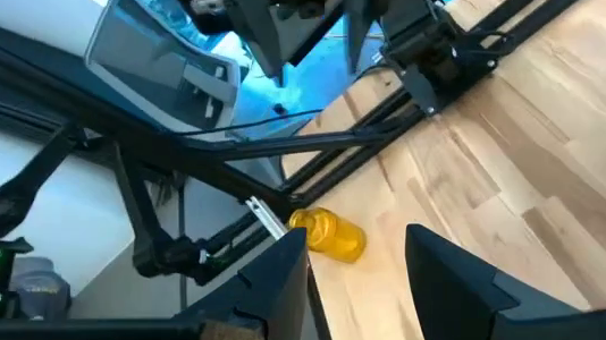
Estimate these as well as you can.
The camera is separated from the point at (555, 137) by 44.2 centimetres.
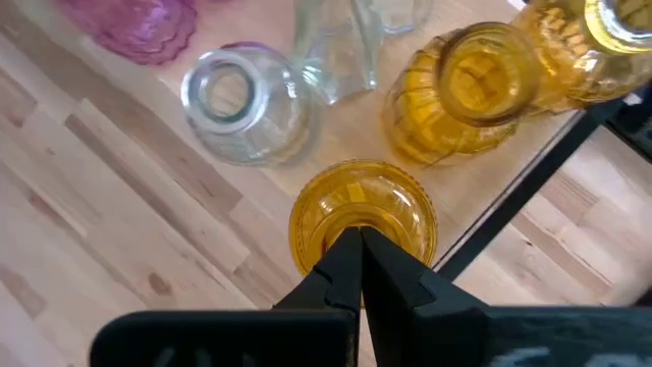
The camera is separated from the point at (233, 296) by 38.9 centimetres.
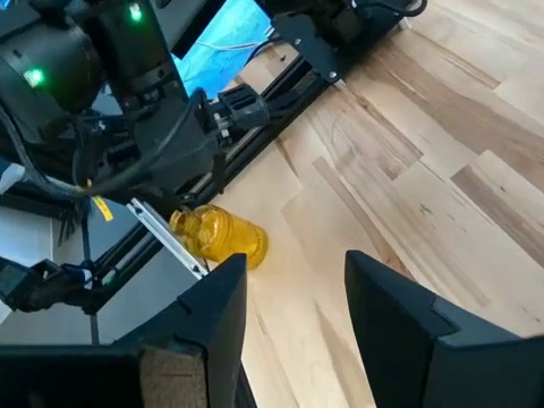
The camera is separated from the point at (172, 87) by 28.3 centimetres.
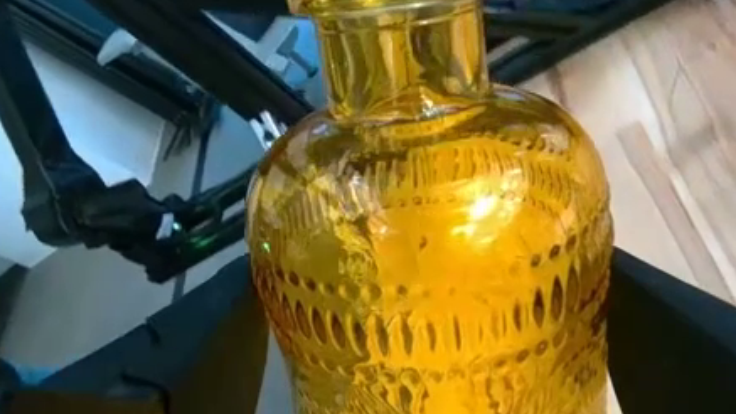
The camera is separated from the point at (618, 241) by 31.9 centimetres.
